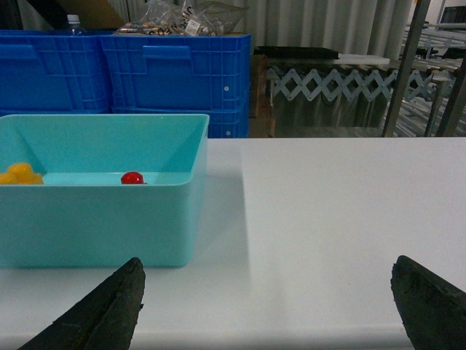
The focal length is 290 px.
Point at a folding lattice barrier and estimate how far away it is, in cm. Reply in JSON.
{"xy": [335, 84], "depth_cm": 158.6}
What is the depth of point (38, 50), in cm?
60.3
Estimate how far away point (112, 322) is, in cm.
7.6
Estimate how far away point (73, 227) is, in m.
0.271
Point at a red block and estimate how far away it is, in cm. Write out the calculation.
Position in the image: (132, 178)
Edges: (121, 177), (143, 177)
Apparent size = 143 - 121 = 22 px
True size ≈ 2.6 cm
Depth = focal length × true size / apparent size = 290 × 2.6 / 22 = 34.3 cm
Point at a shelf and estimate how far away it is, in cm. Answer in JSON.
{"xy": [408, 65], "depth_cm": 127.2}
